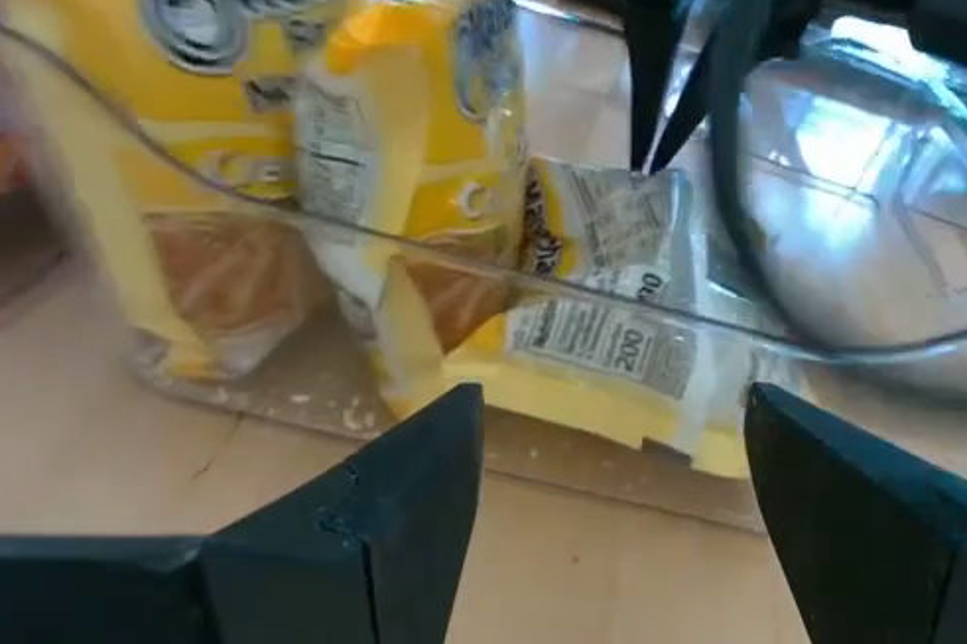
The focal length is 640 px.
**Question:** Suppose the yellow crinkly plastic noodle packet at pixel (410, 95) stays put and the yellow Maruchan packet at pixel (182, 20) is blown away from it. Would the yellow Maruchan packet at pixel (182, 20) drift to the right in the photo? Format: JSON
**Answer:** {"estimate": "no"}

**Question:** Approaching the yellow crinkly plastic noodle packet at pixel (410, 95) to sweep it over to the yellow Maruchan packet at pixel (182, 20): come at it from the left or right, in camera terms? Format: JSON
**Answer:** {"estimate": "right"}

